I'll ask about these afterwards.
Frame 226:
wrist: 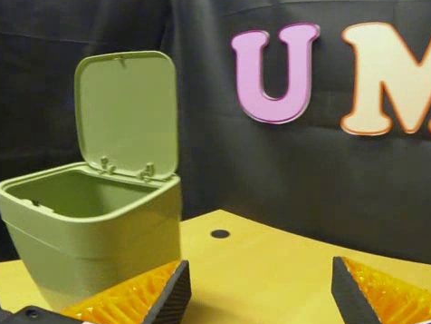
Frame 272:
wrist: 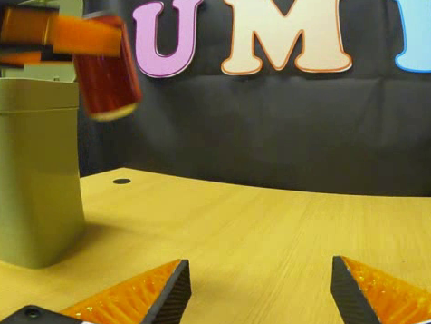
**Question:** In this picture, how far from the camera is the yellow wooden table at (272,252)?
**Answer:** Roughly 16.5 in

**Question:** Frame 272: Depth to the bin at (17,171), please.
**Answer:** Roughly 12.3 in

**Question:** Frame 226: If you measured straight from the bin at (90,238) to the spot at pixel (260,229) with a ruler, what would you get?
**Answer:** Roughly 26.5 in

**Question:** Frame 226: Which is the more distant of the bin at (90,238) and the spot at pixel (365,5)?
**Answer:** The spot at pixel (365,5)

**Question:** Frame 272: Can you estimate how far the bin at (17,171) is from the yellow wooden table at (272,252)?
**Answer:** Roughly 14.8 in

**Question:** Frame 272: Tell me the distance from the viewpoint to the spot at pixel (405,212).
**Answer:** Roughly 21.0 in

